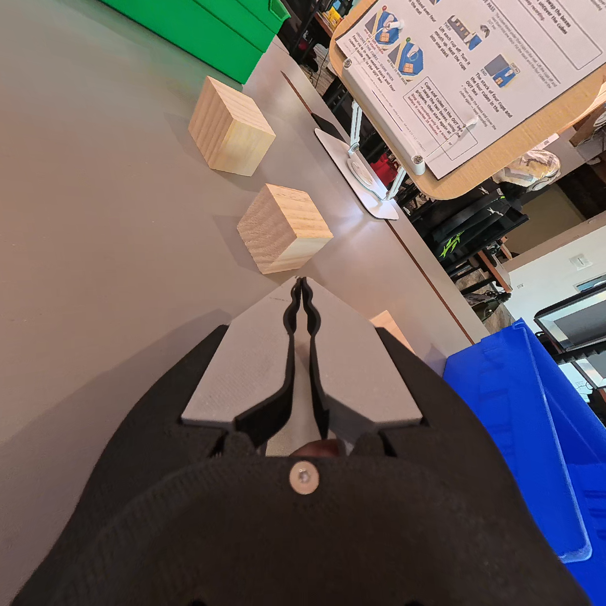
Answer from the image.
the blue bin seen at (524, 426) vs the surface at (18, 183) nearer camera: surface at (18, 183)
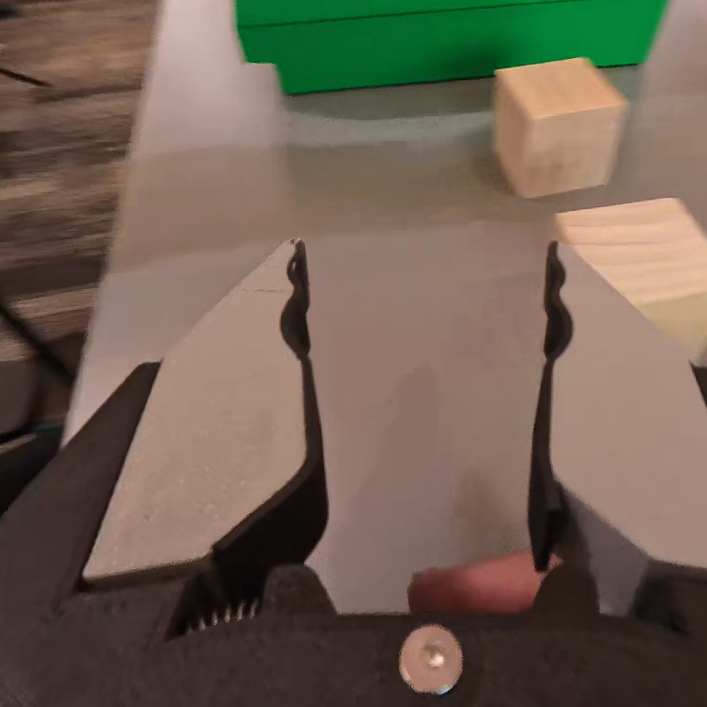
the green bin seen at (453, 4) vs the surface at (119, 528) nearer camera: surface at (119, 528)
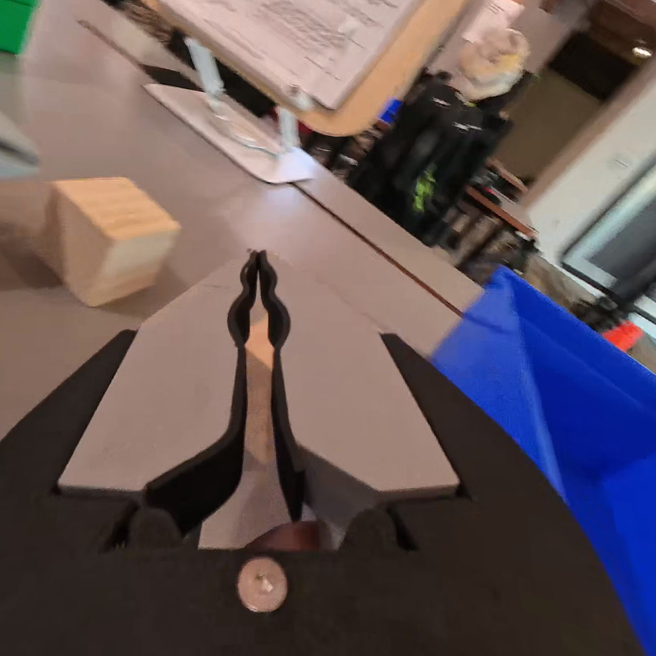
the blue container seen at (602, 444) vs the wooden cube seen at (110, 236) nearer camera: wooden cube
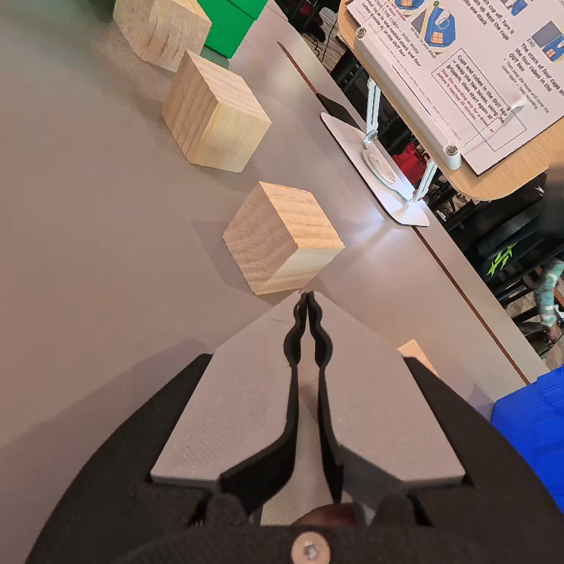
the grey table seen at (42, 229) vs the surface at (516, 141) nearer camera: grey table seen at (42, 229)
